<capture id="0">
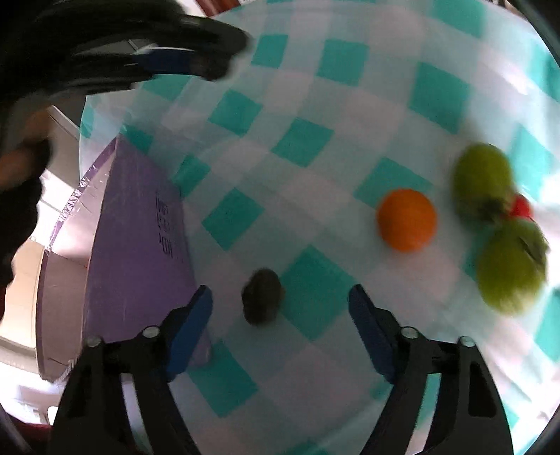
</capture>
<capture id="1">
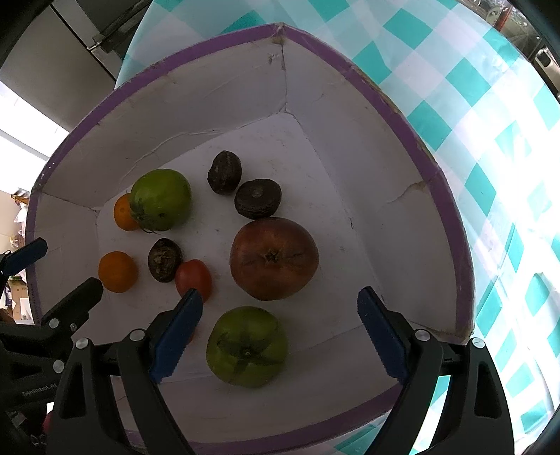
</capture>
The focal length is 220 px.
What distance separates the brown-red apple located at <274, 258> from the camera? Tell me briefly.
It's 15.5 cm away.
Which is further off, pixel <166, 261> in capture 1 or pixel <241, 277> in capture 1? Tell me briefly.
Pixel <166, 261> in capture 1 is further away.
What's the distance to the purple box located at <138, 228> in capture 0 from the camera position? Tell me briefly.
Maybe 15.9 cm.
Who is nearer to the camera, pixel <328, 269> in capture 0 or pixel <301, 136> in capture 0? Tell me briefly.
Should be pixel <328, 269> in capture 0.
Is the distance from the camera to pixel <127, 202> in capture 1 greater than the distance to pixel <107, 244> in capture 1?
nope
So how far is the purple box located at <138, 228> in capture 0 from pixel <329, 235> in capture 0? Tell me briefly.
Roughly 16.1 cm in a straight line.
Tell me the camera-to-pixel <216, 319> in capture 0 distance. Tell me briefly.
17.4 cm.
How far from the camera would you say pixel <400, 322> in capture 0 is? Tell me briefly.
Approximately 12.4 cm.
